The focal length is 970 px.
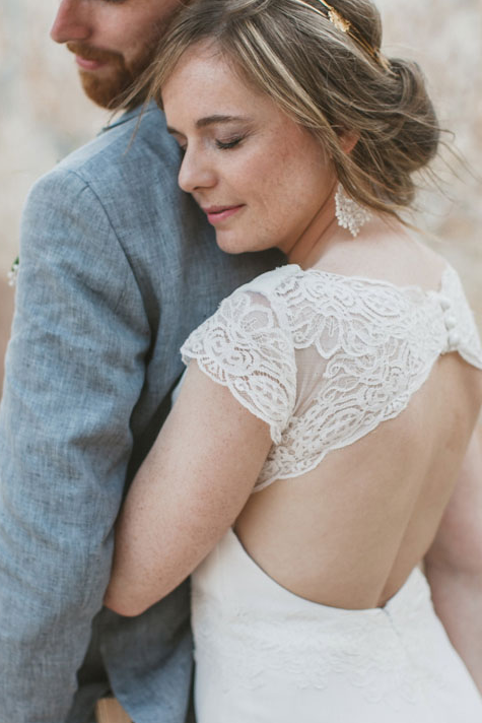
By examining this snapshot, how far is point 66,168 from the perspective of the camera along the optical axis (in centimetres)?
114

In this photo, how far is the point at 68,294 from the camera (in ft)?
3.61

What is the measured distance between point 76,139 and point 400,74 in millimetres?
4259

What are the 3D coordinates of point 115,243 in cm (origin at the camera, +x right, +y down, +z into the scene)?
(-15, -14, 113)

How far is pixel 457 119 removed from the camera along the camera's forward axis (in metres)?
3.48

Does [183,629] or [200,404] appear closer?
[200,404]

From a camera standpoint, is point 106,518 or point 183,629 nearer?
point 106,518

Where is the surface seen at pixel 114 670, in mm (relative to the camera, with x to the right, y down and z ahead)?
(-173, 421, 1312)

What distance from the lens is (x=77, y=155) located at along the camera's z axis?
118 centimetres

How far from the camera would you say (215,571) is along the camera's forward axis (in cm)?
125

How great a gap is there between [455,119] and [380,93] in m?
2.35

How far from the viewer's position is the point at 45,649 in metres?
1.17

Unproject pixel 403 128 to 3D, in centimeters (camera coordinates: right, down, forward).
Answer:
(22, -31, 131)

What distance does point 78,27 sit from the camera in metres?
1.29

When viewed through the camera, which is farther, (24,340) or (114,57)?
(114,57)

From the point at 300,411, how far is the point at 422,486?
0.78ft

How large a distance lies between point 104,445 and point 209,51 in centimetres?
48

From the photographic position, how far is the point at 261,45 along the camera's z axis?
3.67 feet

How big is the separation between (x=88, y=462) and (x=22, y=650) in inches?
10.0

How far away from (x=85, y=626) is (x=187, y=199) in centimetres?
55

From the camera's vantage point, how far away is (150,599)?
1211 millimetres
